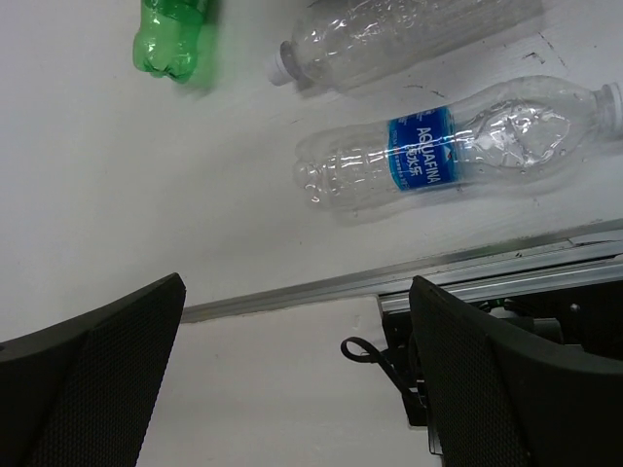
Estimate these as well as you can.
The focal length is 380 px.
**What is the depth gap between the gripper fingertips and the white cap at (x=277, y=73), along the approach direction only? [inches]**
9.2 in.

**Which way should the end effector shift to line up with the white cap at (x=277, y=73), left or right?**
Left.

